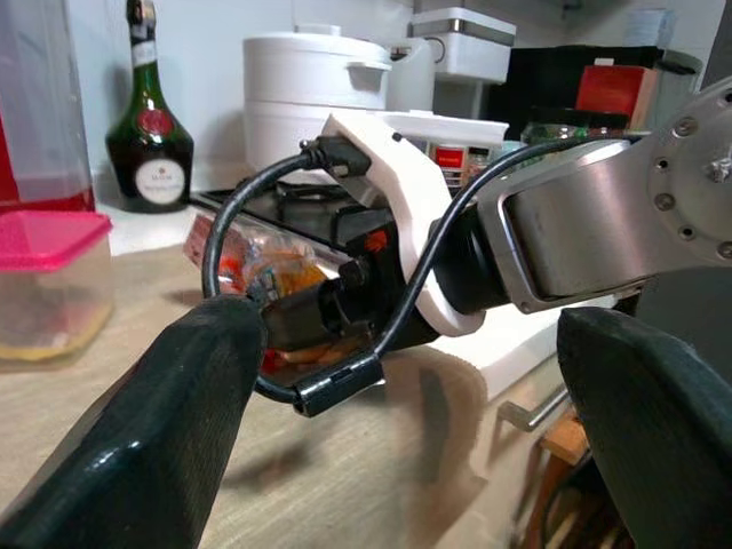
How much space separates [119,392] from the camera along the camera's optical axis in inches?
2.48

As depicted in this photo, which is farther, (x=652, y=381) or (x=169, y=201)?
(x=169, y=201)

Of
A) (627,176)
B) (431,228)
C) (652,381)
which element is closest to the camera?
(652,381)

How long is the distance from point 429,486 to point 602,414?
7.41 inches

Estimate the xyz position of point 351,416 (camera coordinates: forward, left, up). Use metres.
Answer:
(0.223, 0.009, -0.068)

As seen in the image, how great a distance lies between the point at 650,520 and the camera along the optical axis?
0.070 m

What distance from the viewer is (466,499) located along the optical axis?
11.07 inches

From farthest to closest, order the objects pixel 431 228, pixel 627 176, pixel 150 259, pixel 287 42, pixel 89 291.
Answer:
pixel 287 42 > pixel 150 259 > pixel 89 291 > pixel 431 228 > pixel 627 176

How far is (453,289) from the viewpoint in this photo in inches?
7.57

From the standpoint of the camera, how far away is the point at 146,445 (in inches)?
2.22

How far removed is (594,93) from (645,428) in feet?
3.471

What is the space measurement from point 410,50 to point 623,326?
28.17 inches

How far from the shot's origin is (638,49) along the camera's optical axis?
3.031 feet

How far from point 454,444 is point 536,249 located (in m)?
0.137

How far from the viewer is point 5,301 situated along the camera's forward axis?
0.225 meters

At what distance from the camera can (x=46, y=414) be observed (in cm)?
20.8

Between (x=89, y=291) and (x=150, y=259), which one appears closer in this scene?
(x=89, y=291)

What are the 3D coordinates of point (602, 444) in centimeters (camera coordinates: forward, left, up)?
(8.3, -4.2, -3.0)

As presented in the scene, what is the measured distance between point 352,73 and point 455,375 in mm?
403

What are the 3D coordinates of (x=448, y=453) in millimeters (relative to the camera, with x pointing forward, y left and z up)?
(257, -44, -99)

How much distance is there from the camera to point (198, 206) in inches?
23.65

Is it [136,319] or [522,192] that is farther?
[136,319]

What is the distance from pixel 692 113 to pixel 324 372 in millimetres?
139
